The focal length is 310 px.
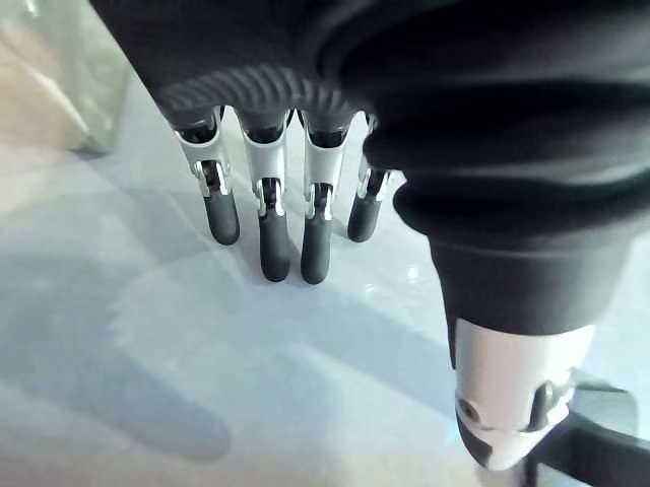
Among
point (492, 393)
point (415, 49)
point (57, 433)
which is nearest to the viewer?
point (415, 49)

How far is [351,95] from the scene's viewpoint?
6.1cm

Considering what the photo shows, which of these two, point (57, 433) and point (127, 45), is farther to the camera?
point (57, 433)

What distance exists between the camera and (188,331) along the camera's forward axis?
12.2 centimetres

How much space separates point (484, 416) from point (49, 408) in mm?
139

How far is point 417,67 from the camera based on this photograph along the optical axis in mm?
50

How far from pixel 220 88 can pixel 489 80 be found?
6.1cm

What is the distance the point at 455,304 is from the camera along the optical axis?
70 mm

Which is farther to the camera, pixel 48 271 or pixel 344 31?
pixel 48 271

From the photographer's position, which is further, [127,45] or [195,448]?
[195,448]

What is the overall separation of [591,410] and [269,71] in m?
0.182

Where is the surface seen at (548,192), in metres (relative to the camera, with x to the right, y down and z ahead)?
(0.036, -0.010, 0.051)

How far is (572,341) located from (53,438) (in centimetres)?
15.4

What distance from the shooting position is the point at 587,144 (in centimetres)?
4.5

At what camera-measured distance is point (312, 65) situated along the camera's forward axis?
63mm

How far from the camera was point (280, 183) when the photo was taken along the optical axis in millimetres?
124

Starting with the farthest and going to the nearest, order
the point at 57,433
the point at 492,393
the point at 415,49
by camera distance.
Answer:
the point at 57,433 → the point at 492,393 → the point at 415,49

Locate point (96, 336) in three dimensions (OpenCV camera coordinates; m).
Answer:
(-0.089, 0.032, 0.116)

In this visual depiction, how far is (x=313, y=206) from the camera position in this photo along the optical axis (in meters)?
0.128

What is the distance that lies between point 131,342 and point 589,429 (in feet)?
0.603

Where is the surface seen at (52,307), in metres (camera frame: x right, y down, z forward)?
(-0.108, 0.021, 0.117)

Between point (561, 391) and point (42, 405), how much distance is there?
0.518ft

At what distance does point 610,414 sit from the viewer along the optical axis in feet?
0.443
